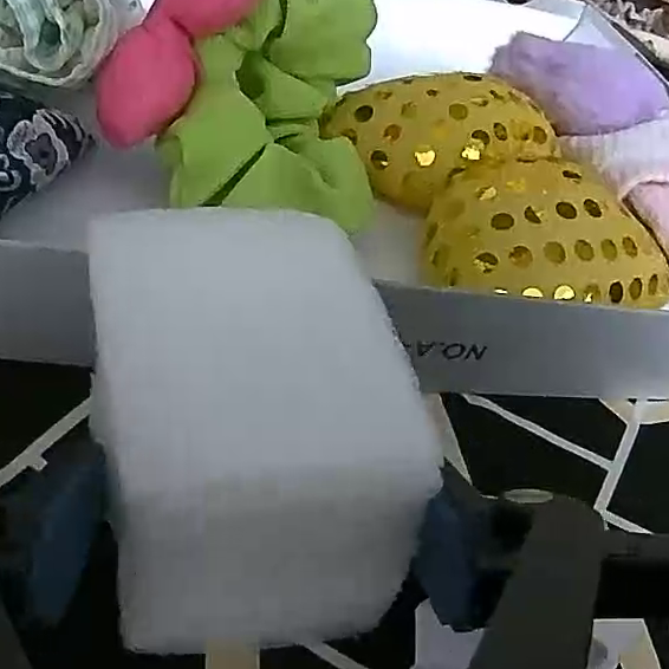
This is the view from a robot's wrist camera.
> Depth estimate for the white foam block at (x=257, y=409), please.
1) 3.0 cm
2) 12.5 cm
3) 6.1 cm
2
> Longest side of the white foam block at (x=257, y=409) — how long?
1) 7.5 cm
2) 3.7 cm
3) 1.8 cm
1
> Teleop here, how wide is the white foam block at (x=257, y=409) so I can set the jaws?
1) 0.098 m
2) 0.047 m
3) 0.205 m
2
